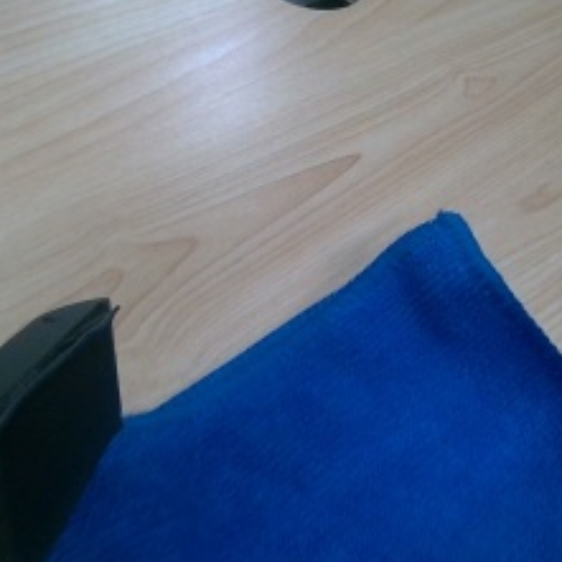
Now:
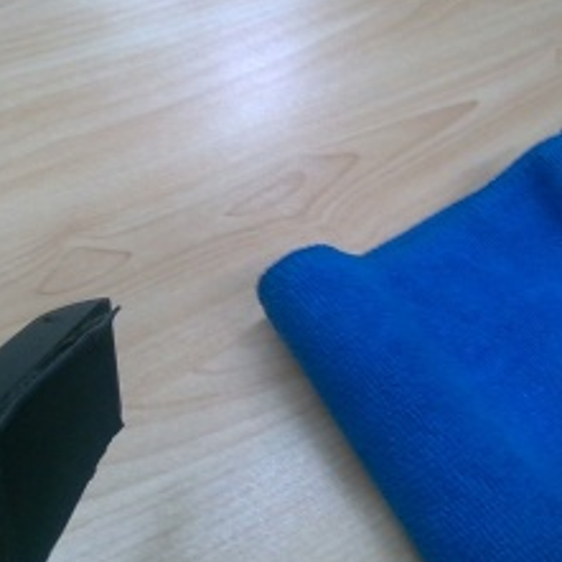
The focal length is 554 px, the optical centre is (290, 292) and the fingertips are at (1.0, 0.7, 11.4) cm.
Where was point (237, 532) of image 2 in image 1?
out of view
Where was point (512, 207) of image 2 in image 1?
[377, 316]
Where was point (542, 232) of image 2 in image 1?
[416, 349]
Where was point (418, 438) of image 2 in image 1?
out of view
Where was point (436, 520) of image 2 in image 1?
out of view
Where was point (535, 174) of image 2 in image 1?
[404, 274]
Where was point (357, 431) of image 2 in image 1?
out of view
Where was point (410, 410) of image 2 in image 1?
out of view
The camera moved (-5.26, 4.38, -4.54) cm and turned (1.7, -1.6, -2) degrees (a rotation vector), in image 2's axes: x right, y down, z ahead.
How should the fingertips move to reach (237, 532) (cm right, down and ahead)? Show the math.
Match in image 1: out of view, so can't triangulate
Depth: about 14.3 cm
Right of the camera = (x - centre x) * depth / focal length = (237 - 290) * 14.3 / 554 = -1.4 cm
Down from the camera = (y - centre y) * depth / focal length = (532 - 292) * 14.3 / 554 = 6.2 cm
From the fingertips = (right, down, depth) - fingertips = (-1.4, 6.2, 14.3) - (1.0, 0.7, 11.4) = (-2.4, 5.5, 2.9) cm
Is that point where the fingertips would close? no
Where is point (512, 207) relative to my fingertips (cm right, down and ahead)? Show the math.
Match in image 1: (377, 316)
Lens distortion: small
Without the rotation = (377, 316) rotated by (-1.7, 1.6, 2) degrees = (392, 336)
Disparity in y = 336 - 207 = 129 px
Pixels from centre = 336 - 292 = 44 px
Depth = (focal length * move down - pixels from centre * move ahead) / disparity = (554 * 4.38 - 44 * (-4.54)) / 129 = (2426.52 - (-199.76)) / 129 = 2626.28 / 129 = 20.4 cm
Right of the camera = (x - centre x) * depth / focal length = (512 - 290) * 20.4 / 554 = 8.2 cm
Down from the camera = (y - centre y) * depth / focal length = (207 - 292) * 20.4 / 554 = -3.1 cm
From the fingertips = (right, down, depth) - fingertips = (8.2, -3.1, 20.4) - (1.0, 0.7, 11.4) = (7.2, -3.8, 9.0) cm
Is that point where the fingertips would close? no
